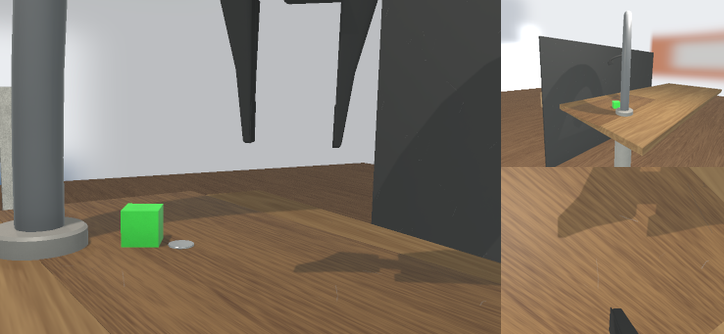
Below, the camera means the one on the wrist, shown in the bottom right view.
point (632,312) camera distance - 11.6 inches
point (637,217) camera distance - 10.2 inches
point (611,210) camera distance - 9.9 inches
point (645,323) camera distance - 11.9 inches
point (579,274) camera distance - 10.6 inches
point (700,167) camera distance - 10.0 inches
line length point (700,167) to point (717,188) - 1.0 inches
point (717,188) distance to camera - 10.4 inches
